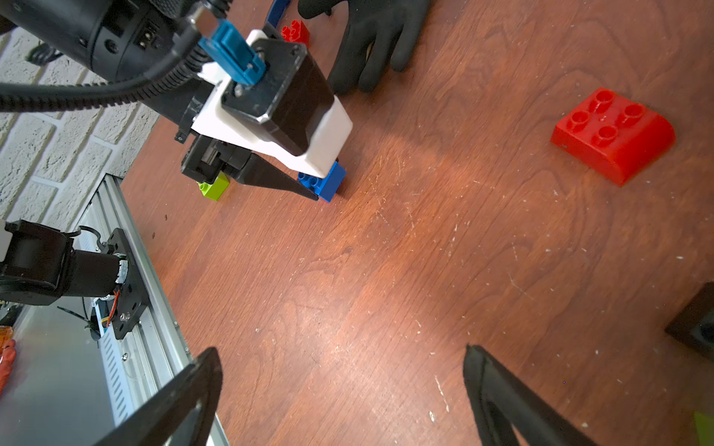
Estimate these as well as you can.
> To get the black glove sharp after focusing on the larger red brick at [612, 133], would the focus have to move closer in?
no
> Spin the picture a full turn in its own plane. Which side of the larger red brick at [612, 133] is the black glove on then, left or right?
left
> In a re-render with exponential distance fog, which would show stronger contrast, the larger red brick at [612, 133] or the black glove?
the larger red brick
> Should the camera pan right to bring the larger red brick at [612, 133] to the centre of the shot?
yes
